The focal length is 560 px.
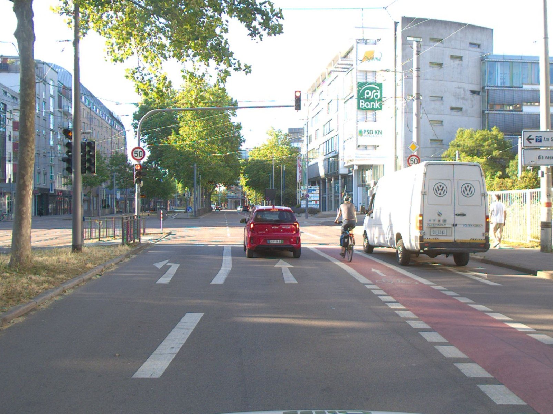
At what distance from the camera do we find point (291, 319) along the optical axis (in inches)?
299

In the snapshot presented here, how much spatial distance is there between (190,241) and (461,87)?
61.8 m

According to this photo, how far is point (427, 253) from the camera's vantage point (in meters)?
15.1

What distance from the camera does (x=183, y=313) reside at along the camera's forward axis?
7.90 meters

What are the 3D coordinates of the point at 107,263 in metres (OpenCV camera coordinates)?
(-4.12, 1.30, 13.77)

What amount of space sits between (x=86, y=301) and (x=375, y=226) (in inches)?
424

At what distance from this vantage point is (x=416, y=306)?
28.1 ft

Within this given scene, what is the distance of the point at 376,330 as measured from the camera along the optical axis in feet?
22.5

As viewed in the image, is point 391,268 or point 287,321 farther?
point 391,268

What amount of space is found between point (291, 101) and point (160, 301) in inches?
807

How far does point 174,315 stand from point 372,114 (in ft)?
240

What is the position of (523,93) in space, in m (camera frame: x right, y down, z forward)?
(34.47, -15.14, 76.50)

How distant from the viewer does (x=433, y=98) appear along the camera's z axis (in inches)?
2936

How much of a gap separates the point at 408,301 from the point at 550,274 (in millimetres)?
5469

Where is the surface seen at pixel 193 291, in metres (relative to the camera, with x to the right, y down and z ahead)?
(-1.48, 1.42, 9.98)

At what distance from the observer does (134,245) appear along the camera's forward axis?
19121mm

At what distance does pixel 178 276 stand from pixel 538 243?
13679 mm

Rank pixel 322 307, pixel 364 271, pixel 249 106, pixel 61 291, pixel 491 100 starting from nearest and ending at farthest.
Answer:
pixel 322 307 < pixel 61 291 < pixel 364 271 < pixel 249 106 < pixel 491 100

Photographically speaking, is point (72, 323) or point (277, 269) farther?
point (277, 269)

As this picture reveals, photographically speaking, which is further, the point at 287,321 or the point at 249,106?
the point at 249,106

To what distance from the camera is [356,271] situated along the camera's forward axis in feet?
43.5

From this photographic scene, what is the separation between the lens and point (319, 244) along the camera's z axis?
22606 mm

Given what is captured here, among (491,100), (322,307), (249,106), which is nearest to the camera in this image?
(322,307)
